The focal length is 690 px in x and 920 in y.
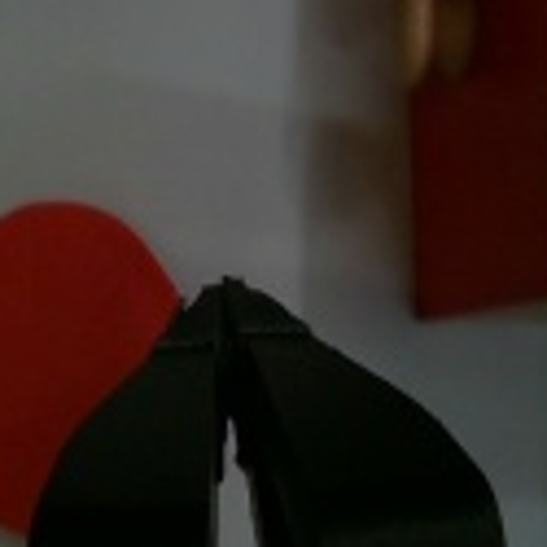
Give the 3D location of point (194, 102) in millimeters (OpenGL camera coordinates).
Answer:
(-27, 44, -232)

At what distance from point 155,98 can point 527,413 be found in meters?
0.149

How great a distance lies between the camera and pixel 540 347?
248mm

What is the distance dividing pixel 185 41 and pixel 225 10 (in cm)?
1.6

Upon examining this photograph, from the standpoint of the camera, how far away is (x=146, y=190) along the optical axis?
226mm

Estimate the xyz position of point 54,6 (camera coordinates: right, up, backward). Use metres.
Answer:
(-0.075, 0.069, -0.226)

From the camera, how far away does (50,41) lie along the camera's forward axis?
0.738 ft

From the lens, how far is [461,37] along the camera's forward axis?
0.200 m

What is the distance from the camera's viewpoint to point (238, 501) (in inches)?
8.83

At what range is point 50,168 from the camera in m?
0.221

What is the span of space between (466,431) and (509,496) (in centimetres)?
2.1

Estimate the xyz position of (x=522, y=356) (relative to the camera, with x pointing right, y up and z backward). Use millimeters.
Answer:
(84, -21, -247)

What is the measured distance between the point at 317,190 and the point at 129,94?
0.069m

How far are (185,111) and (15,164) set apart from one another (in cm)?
5.9

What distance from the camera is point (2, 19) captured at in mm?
222

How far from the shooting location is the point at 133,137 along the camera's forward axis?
22.7 cm

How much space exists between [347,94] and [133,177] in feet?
0.256

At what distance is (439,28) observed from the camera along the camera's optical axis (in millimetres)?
201
